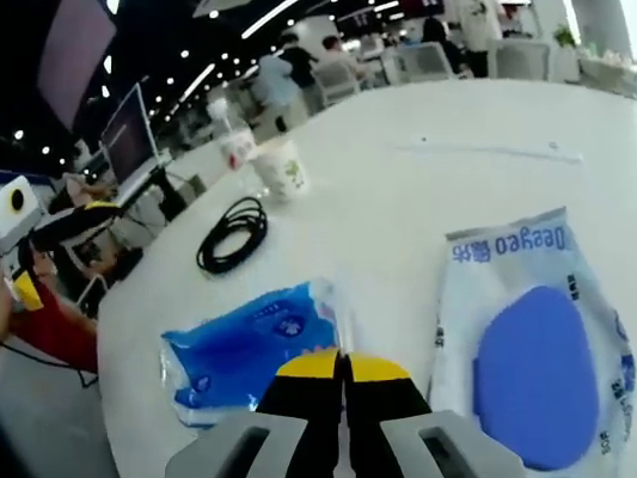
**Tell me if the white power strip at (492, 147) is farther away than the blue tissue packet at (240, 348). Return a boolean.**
True

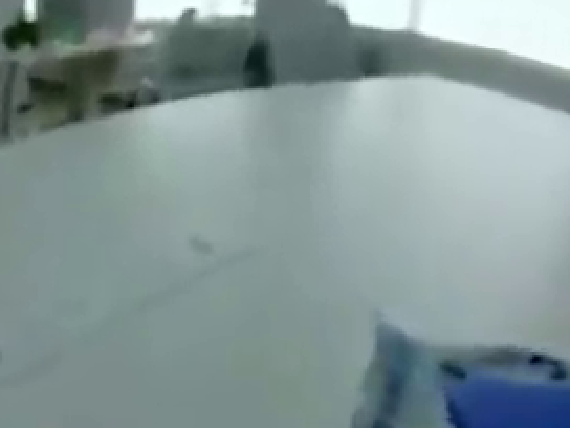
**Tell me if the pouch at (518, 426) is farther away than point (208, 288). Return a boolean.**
False

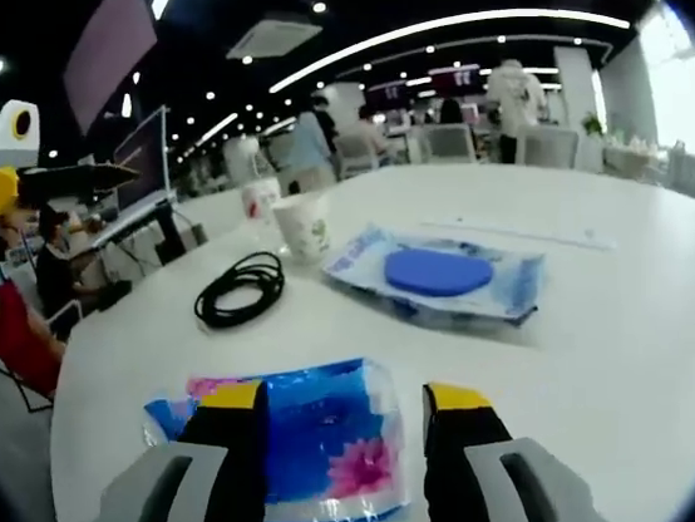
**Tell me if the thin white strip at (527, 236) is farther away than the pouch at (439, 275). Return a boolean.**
True

